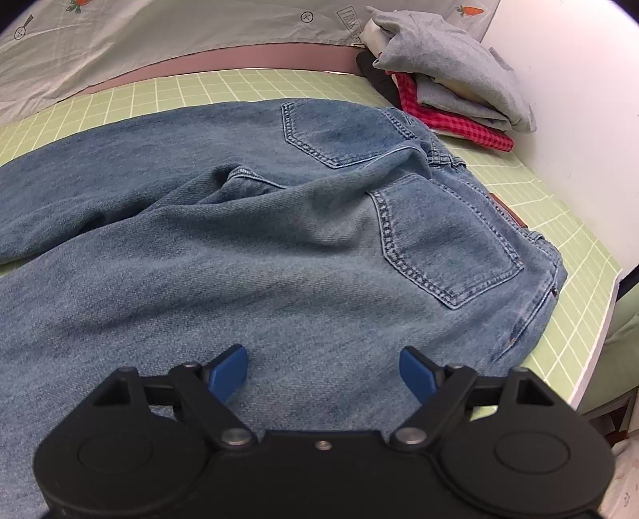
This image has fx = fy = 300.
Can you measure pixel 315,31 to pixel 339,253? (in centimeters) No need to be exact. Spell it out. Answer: fifty-seven centimetres
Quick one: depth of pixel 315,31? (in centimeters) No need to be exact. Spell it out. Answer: forty-eight centimetres
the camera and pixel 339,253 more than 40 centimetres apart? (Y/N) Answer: N
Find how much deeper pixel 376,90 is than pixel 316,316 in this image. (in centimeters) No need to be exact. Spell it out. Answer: thirty-five centimetres
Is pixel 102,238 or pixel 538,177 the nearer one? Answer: pixel 102,238
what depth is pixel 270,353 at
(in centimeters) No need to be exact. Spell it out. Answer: sixteen centimetres
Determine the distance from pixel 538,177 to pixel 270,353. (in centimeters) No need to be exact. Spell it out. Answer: seventy-one centimetres
